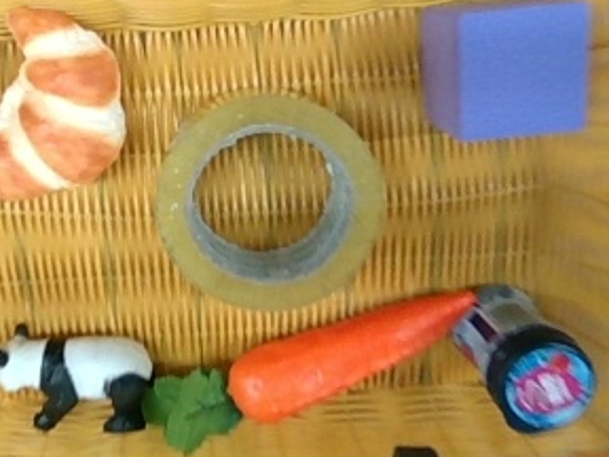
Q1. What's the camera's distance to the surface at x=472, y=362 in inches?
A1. Approximately 18.0 in.

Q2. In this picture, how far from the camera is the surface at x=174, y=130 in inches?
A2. It's 17.5 in away.

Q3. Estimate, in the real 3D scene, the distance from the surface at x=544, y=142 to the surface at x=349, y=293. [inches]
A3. Close to 5.3 in.

